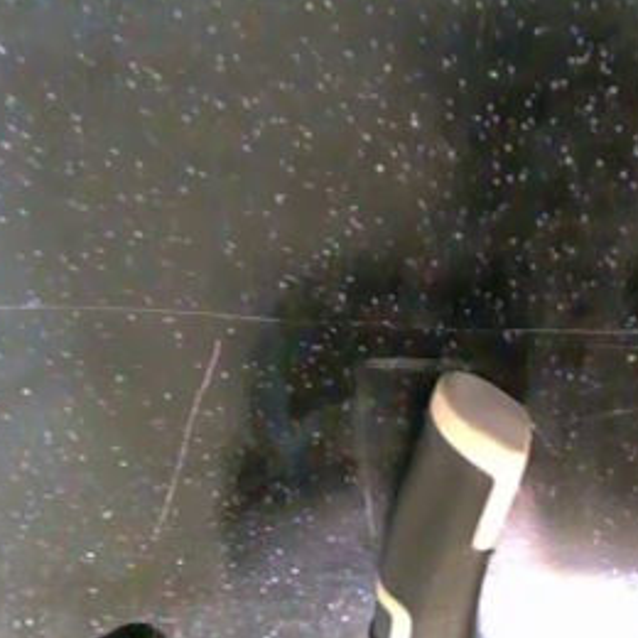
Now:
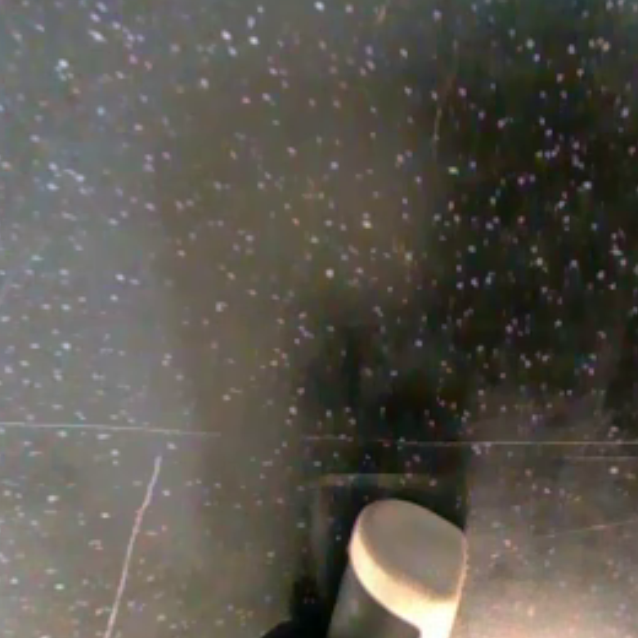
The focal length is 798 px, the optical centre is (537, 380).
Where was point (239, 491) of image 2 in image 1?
[290, 374]
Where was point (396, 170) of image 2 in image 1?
[442, 73]
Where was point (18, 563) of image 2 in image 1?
[86, 440]
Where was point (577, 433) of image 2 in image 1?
[599, 322]
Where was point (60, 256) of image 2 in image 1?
[136, 149]
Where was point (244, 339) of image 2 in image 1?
[300, 230]
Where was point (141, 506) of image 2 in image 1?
[200, 387]
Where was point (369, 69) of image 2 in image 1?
out of view
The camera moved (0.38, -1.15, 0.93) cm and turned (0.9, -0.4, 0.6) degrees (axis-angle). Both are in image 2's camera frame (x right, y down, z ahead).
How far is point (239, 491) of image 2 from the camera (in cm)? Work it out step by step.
Match in image 1: (290, 374)
Lens distortion: small
Without the rotation = (290, 374) rotated by (-0.9, 0.4, -0.6) degrees = (296, 389)
Shift in y = 389 - 491 = -102 px
Pixels from centre = 389 - 380 = 9 px
Depth = (focal length * move down - pixels from centre * move ahead) / shift = (798 * (-1.15) - 9 * 0.93) / (-102) = (-917.7 - 8.37) / (-102) = -926.07 / (-102) = 9.1 cm
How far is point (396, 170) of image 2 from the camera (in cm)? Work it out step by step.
Match in image 1: (442, 73)
Lens distortion: small
Without the rotation = (442, 73) rotated by (-0.9, 0.4, -0.6) degrees = (445, 89)
Shift in y = 89 - 170 = -81 px
Pixels from centre = 89 - 380 = -291 px
Depth = (focal length * move down - pixels from centre * move ahead) / shift = (798 * (-1.15) - (-291) * 0.93) / (-81) = (-917.7 - (-270.63)) / (-81) = -647.07 / (-81) = 8.0 cm
